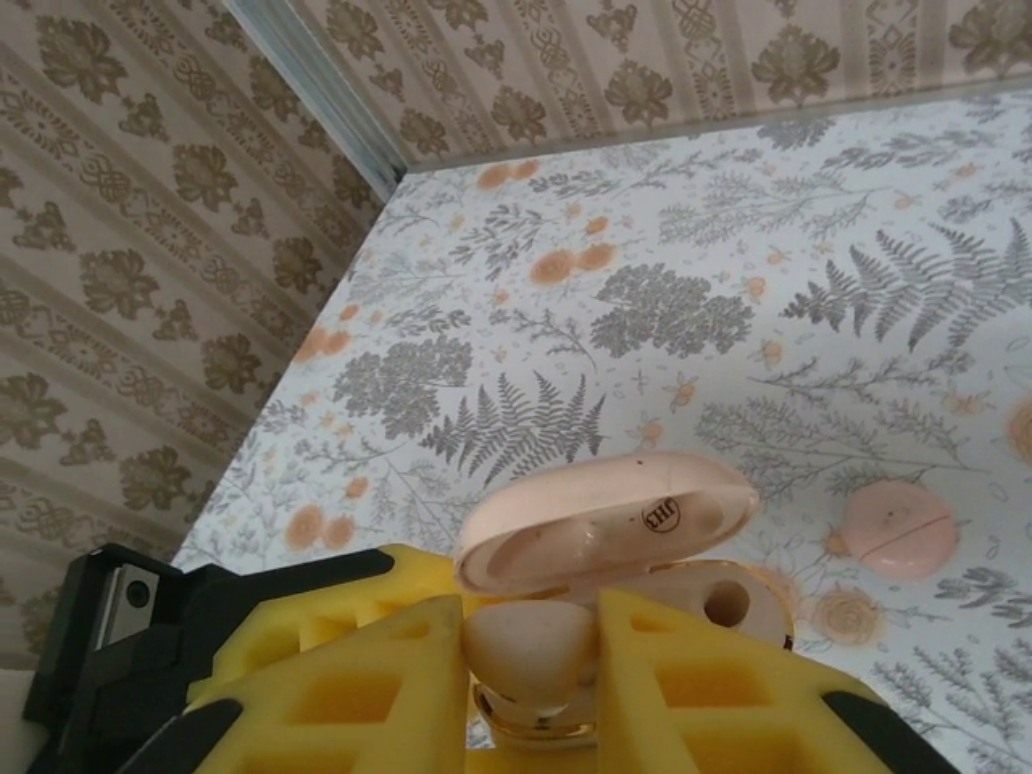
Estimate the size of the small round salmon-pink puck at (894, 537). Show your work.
True span ≈ 4.7 cm
Endpoints: (878, 570), (920, 487)
Span in the image = √((920 - 878)² + (570 - 487)²) = 93 px
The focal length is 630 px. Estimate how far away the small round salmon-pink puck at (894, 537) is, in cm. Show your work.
Distance from the camera = focal length · true span / span in the image = 630 · 4.7 / 93 = 31.8 cm
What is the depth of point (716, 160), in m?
0.537
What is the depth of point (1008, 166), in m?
0.408
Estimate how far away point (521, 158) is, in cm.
69.5
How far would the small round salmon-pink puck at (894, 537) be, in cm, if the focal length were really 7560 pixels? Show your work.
Distance from the camera = focal length · true span / span in the image = 7560 · 4.7 / 93 = 382.1 cm
